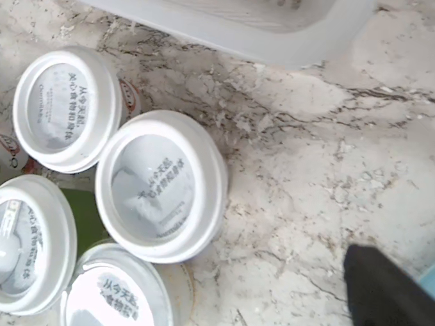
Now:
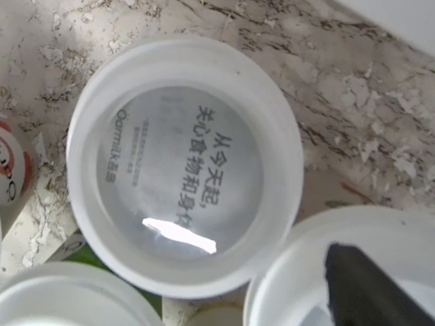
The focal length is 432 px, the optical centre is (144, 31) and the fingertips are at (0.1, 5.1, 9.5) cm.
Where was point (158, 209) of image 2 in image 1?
[57, 131]
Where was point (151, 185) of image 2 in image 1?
[55, 120]
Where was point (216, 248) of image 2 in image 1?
[81, 145]
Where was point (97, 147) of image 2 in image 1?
[28, 102]
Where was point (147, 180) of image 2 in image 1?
[53, 118]
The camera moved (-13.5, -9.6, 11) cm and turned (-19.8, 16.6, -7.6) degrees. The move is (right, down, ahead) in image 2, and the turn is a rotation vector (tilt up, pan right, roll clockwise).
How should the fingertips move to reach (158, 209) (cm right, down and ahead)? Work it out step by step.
In image 1: (57, 131)
Lens distortion: small
Without the rotation = (57, 131) rotated by (19.8, -16.6, 7.6) degrees = (-88, -41)
Parallax in y = -41 - 209 = -250 px
Pixels from centre = -41 - 31 = -72 px
Depth = (focal length * move down - pixels from centre * move ahead) / parallax = (432 * (-9.6) - (-72) * 11) / (-250) = (-4147.2 - (-792)) / (-250) = -3355.2 / (-250) = 13.4 cm
Right of the camera ≈ 0.4 cm
Down from the camera ≈ 5.2 cm
Offset = (right, down, depth) - fingertips = (0.4, 5.2, 13.4) - (0.1, 5.1, 9.5) = (0.3, 0.1, 3.9) cm
Is that point where the fingertips would close? no
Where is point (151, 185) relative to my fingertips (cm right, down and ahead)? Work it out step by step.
In image 1: (55, 120)
Lens distortion: small
Without the rotation = (55, 120) rotated by (19.8, -16.6, 7.6) degrees = (-90, -53)
Parallax in x = -90 - 151 = -241 px
Pixels from centre = -90 - 144 = -234 px
Depth = (focal length * move right - pixels from centre * move ahead) / parallax = (432 * (-13.5) - (-234) * 11) / (-241) = (-5832 - (-2574)) / (-241) = -3258 / (-241) = 13.5 cm
Right of the camera ≈ 0.2 cm
Down from the camera ≈ 4.5 cm
Offset = (right, down, depth) - fingertips = (0.2, 4.5, 13.5) - (0.1, 5.1, 9.5) = (0.1, -0.6, 4.0) cm
Is that point where the fingertips would close? no
